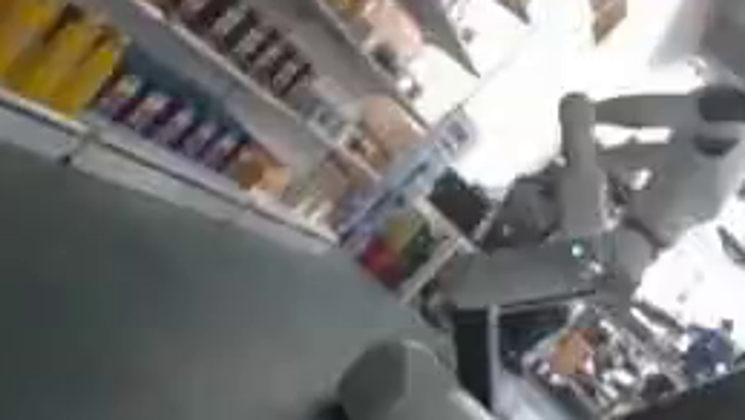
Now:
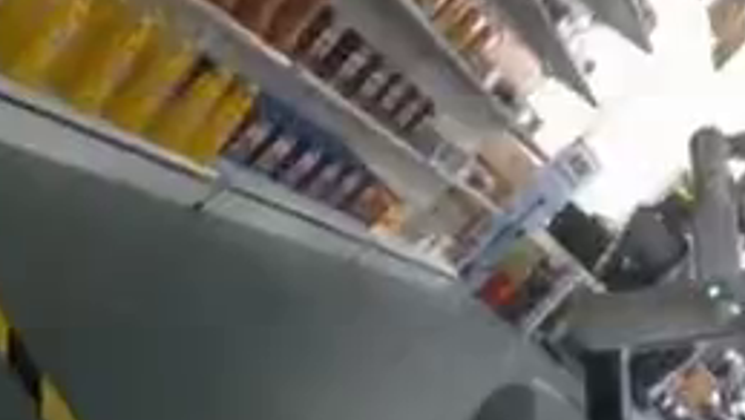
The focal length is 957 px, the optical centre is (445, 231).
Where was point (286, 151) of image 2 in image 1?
[158, 107]
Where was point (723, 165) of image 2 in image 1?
[590, 129]
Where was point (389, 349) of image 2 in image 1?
[262, 310]
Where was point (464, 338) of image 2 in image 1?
[341, 301]
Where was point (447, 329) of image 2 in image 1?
[324, 292]
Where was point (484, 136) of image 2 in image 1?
[364, 101]
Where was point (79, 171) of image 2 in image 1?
out of view
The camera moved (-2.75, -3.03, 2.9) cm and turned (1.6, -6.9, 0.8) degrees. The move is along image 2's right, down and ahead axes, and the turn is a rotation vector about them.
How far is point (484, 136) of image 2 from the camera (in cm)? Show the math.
Match in image 1: (364, 101)
Lens distortion: small
Corrected for the turn = (364, 101) rotated by (-1.6, 6.9, -0.8) degrees = (478, 129)
Disparity in y = 129 - 136 = -7 px, too small to triangulate
Depth by eye ≈ 426.6 cm
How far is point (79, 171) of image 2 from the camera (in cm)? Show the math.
Match in image 1: out of view, so can't triangulate
Depth by eye ≈ 206.9 cm
